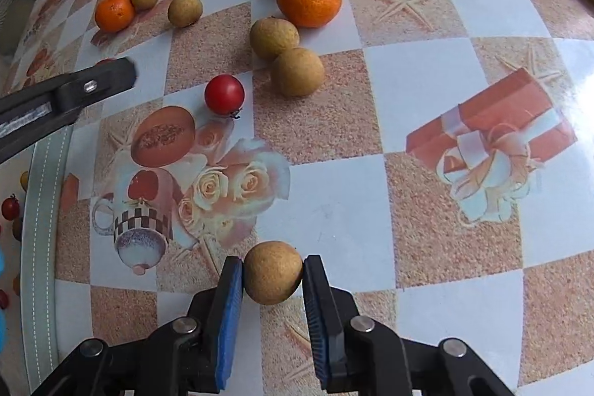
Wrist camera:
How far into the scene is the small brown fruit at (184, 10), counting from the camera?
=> about 18.4 cm
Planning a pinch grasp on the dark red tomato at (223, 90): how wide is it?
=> about 2.2 cm
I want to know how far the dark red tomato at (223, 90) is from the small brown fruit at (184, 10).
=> about 8.4 cm
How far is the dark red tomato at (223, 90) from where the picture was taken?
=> about 15.7 cm
